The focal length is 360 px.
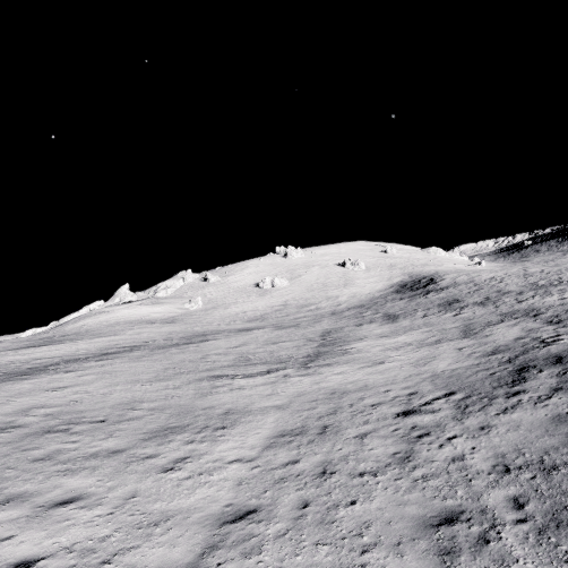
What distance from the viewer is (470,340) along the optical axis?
22.0m

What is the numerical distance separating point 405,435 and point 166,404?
9710 millimetres

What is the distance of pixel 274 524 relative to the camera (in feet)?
24.7

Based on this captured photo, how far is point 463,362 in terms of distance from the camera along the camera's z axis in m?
17.6

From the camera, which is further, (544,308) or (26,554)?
(544,308)

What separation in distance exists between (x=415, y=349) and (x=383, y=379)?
253 inches

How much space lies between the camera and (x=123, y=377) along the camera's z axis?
2069 cm

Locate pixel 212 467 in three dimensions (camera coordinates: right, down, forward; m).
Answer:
(-1.94, 4.94, 10.09)

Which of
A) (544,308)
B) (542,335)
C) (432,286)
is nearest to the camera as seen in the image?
(542,335)

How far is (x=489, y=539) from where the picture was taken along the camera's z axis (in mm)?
6405

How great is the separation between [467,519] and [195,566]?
4961mm

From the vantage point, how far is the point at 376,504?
25.5ft

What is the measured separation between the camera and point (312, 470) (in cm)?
948

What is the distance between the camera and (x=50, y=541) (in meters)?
7.48

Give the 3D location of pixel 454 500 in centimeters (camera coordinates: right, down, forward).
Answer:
(340, 432, 756)

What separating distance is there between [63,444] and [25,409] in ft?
17.8

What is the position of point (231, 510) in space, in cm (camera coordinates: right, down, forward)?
(-114, 489, 816)

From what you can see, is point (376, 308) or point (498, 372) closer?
point (498, 372)

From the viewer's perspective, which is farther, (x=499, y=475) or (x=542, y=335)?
(x=542, y=335)

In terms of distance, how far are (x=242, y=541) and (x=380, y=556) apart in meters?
2.53

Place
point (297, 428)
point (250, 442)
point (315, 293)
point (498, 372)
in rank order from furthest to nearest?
1. point (315, 293)
2. point (498, 372)
3. point (297, 428)
4. point (250, 442)

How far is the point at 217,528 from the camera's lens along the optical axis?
760cm

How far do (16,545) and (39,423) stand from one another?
7.65 m
